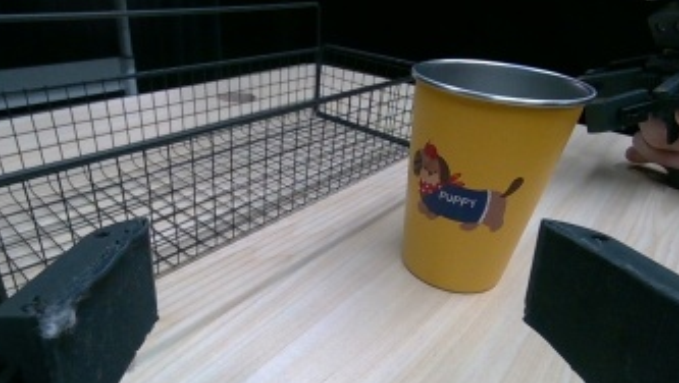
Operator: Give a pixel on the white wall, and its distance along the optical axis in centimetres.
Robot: I can't see the white wall here.
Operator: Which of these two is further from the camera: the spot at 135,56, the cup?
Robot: the spot at 135,56
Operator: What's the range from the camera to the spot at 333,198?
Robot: 33.9 cm
